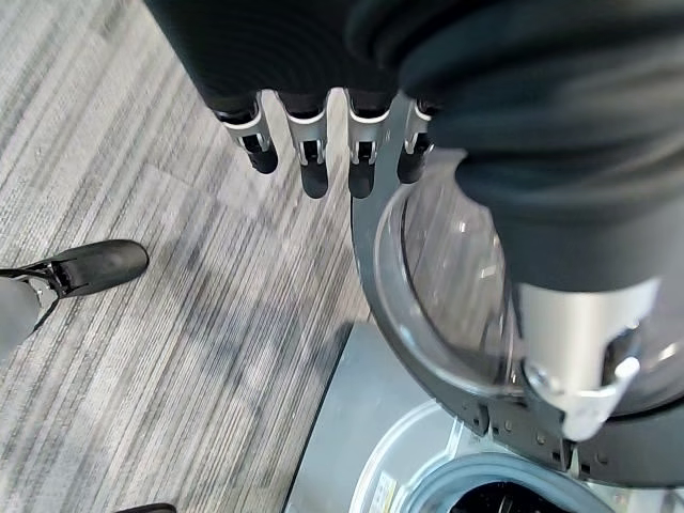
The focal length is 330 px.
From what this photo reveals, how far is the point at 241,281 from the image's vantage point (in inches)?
23.40

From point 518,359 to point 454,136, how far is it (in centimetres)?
32.3

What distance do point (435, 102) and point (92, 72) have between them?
61.4 centimetres

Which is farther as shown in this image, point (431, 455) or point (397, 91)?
point (431, 455)

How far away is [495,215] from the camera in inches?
2.80

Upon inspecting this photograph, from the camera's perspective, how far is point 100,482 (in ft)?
1.654

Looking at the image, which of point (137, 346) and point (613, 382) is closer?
point (613, 382)

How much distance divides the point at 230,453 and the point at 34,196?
0.501 meters

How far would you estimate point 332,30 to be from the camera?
6.3cm

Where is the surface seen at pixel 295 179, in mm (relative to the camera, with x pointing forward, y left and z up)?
(638, 103, 186)

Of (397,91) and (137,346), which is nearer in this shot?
(397,91)

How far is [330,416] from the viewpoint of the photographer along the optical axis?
608 mm

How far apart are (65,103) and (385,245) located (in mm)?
483

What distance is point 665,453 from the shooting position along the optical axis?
263 mm

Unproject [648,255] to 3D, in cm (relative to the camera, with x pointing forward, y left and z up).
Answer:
(6.3, -5.6, 0.4)

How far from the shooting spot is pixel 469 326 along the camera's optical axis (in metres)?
0.353

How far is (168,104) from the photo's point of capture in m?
0.518

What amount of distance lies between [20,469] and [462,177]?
26.54 inches

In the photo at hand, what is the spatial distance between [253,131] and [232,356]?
0.529m

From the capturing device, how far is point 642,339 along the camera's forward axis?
0.857 ft

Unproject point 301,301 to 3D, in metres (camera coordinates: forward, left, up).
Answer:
(0.661, 0.094, -0.051)

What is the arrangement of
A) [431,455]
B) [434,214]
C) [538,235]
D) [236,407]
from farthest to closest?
1. [236,407]
2. [431,455]
3. [434,214]
4. [538,235]

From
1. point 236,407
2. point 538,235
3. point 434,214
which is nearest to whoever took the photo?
point 538,235
